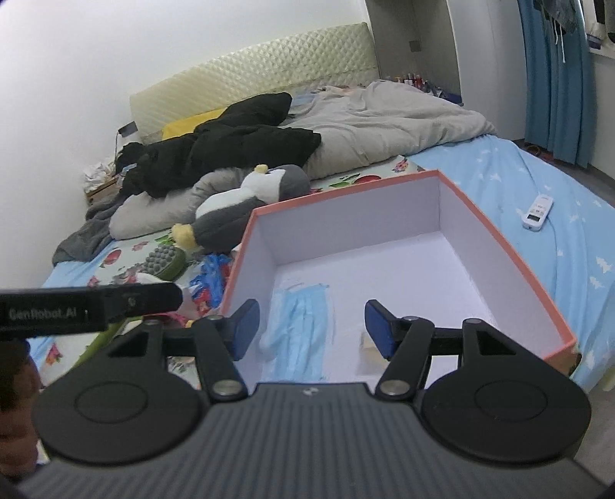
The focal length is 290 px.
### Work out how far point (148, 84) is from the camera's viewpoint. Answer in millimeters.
1665

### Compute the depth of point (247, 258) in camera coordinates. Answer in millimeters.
380

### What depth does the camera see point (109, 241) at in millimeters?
804

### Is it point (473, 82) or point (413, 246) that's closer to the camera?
point (413, 246)

